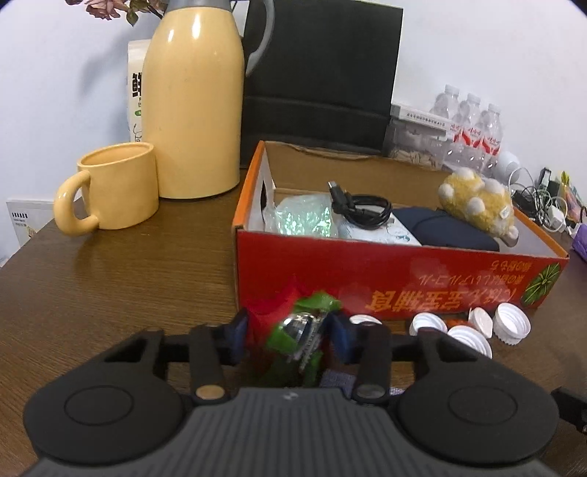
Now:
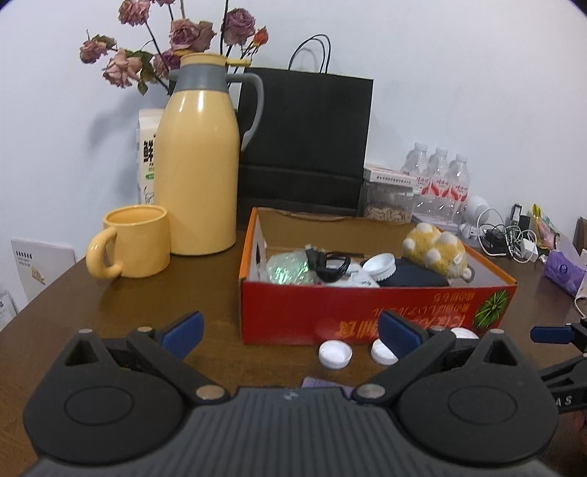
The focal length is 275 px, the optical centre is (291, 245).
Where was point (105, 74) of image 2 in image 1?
[89, 7]
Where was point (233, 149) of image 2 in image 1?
[237, 76]
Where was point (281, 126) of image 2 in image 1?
[295, 53]
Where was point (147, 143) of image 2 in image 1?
[136, 76]
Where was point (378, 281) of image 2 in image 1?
[417, 237]
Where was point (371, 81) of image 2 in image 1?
[400, 10]
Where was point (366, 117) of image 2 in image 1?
[394, 48]
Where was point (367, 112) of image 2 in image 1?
[396, 42]
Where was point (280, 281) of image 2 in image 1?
[291, 231]
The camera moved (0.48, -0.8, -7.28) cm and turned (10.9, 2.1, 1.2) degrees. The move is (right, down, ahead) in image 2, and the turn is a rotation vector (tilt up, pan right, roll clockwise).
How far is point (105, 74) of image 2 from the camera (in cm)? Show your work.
Same point in image 1: (89, 7)
Lens distortion: too large to triangulate
Estimated depth ≈ 31.6 cm
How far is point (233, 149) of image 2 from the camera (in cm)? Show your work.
Same point in image 1: (237, 76)
Lens distortion: too large to triangulate
Estimated depth ≈ 39.0 cm
